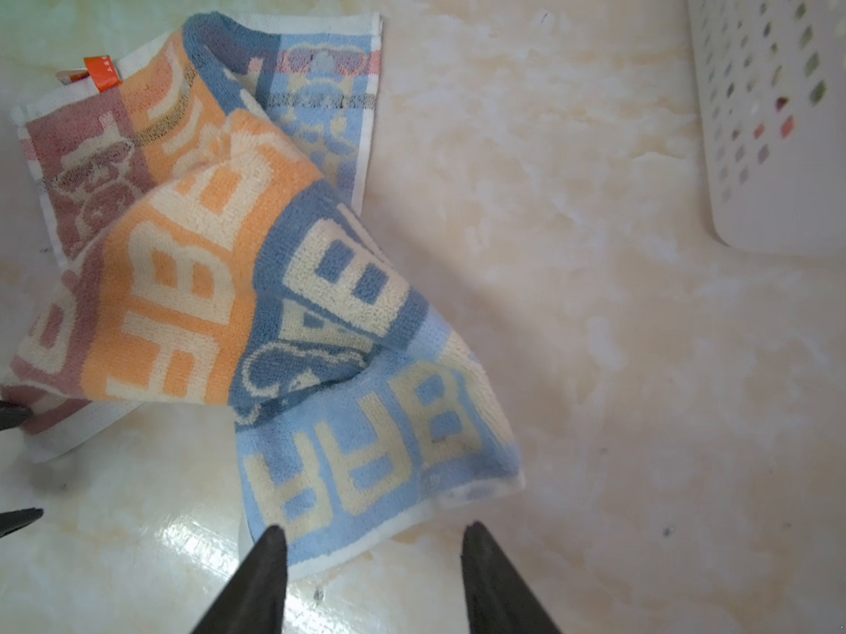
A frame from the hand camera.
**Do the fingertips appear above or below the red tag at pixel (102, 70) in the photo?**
below

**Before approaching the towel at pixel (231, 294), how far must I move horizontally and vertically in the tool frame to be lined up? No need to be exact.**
0.05 metres to the left, 0.03 metres up

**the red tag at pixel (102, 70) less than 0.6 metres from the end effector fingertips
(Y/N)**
Y

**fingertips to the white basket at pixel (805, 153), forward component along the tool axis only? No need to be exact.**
about 0.08 metres

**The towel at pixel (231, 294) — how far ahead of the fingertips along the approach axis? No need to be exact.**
about 0.08 metres

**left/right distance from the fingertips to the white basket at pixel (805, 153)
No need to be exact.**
0.15 metres to the right

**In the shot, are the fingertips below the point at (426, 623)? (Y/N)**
N

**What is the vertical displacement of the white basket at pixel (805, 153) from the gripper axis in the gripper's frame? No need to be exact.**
0.08 metres up

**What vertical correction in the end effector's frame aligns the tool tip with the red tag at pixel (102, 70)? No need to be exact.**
0.12 metres up

